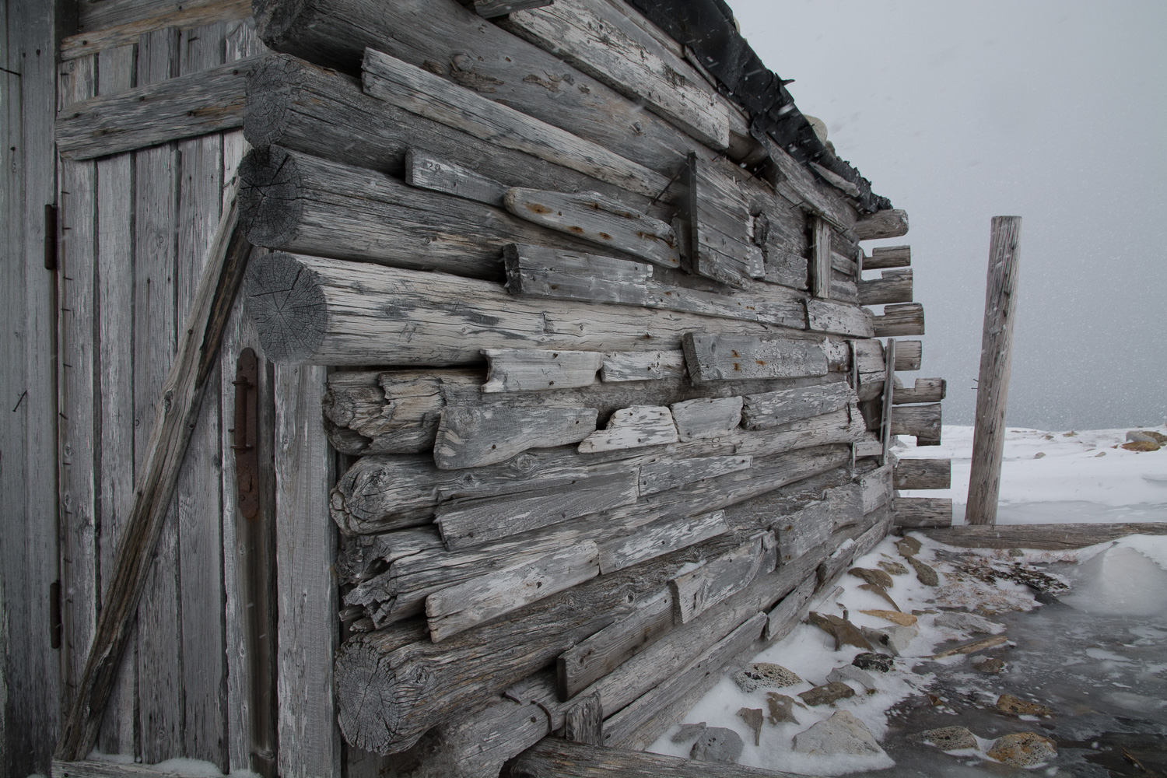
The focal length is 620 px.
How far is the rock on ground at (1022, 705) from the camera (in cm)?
287.1
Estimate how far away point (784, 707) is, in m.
2.850
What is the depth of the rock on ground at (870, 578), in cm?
467.0
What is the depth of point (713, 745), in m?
2.527
